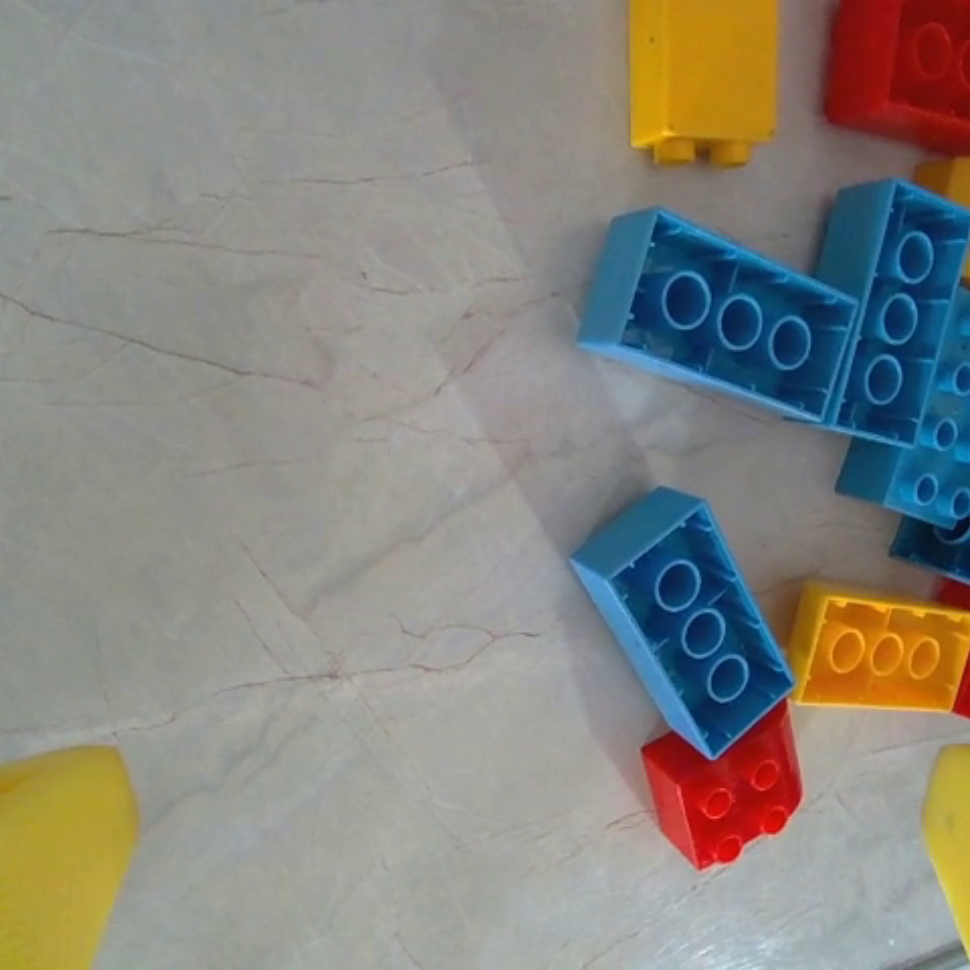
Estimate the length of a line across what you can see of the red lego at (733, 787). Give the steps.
Actual size ≈ 4.3 cm
Endpoints: (657, 808), (799, 770)
Size in the image = √((799 - 657)² + (808 - 770)²) = 147 px
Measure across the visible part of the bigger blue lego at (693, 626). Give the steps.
Actual size ≈ 6.7 cm
Endpoints: (624, 510), (753, 725)
Size in the image = √((753 - 624)² + (725 - 510)²) = 251 px
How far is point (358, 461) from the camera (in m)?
0.178
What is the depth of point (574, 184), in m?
0.186
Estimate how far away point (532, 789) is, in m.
0.213
